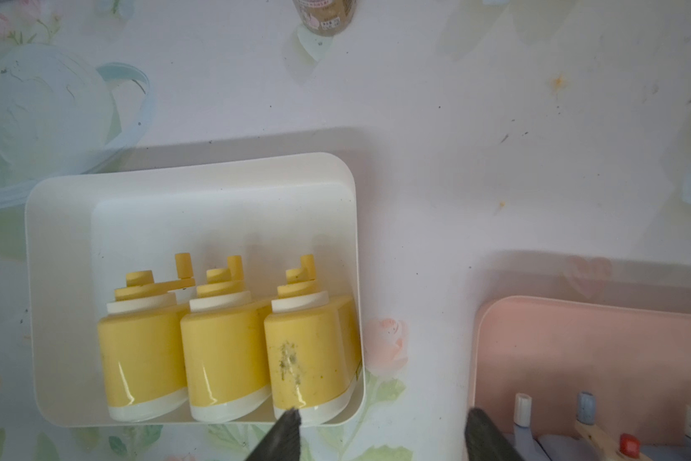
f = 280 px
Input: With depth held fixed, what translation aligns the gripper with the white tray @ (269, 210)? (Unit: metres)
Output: left: 0.104 m, up: 0.012 m
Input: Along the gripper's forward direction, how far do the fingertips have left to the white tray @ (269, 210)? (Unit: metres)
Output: 0.178 m
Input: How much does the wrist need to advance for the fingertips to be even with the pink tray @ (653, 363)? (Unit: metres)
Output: 0.104 m
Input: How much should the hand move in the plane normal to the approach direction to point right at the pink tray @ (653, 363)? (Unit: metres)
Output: right: 0.213 m, down: 0.080 m
